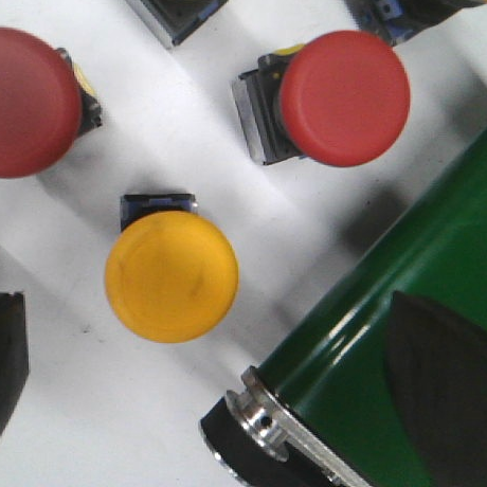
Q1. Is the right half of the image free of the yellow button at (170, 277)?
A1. Yes

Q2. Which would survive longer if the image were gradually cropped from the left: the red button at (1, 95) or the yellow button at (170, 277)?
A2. The yellow button

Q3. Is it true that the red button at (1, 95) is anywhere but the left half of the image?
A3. No

